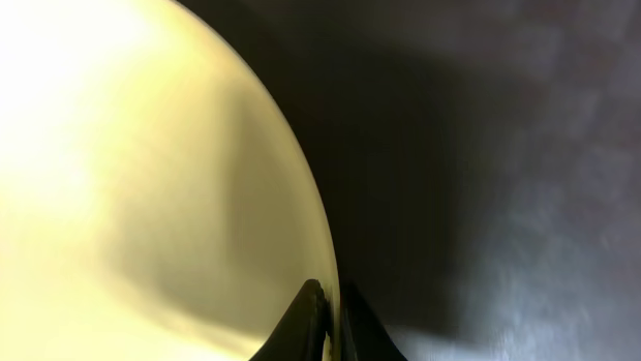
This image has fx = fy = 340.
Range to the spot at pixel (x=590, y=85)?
8.2 cm
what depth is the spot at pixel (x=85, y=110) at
11.2 cm
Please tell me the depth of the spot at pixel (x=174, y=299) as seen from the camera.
11.3 cm
